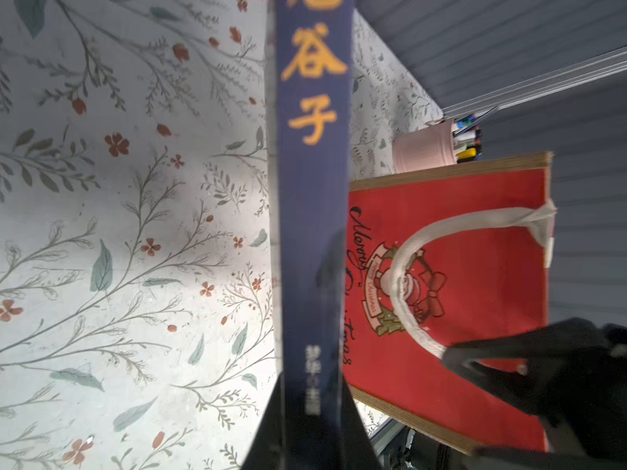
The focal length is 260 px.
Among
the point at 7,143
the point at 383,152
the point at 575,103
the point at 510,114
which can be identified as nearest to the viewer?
the point at 7,143

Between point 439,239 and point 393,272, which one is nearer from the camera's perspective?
point 439,239

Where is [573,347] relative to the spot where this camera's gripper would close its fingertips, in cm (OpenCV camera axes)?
(13.3, 0.3, 4.0)

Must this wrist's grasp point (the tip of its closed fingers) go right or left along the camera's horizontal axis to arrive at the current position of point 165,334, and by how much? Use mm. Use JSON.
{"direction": "left", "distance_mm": 125}

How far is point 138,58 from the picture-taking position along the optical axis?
21.5 centimetres

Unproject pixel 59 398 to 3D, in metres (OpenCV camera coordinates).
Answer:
(-0.172, 0.104, 0.174)

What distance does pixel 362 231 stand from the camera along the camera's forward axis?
329 mm

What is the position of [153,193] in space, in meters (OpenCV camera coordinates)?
(-0.136, -0.033, 0.221)

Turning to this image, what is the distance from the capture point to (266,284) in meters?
0.305

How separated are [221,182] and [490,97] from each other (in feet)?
2.666

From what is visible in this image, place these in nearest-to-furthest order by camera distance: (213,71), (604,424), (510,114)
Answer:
(604,424)
(213,71)
(510,114)

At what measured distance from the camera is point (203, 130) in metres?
0.255

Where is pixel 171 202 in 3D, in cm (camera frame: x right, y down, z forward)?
(-12.6, -2.7, 23.1)

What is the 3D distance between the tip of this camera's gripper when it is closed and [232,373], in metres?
0.209

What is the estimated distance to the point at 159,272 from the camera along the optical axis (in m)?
0.222

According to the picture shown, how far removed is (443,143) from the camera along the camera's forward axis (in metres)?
0.492

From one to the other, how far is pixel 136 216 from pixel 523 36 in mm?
765

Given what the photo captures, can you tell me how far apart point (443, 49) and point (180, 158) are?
62.2cm

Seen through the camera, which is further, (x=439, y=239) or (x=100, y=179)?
(x=439, y=239)

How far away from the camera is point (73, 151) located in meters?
0.183

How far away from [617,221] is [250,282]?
790 mm

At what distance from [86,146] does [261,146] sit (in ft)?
0.533

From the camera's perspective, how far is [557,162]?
25.80 inches

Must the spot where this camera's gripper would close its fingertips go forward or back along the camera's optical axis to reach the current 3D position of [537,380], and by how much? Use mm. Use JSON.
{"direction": "forward", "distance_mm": 56}

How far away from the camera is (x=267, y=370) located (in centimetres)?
30.1

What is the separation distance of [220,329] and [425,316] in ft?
0.681

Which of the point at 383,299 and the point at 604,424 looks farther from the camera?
the point at 383,299
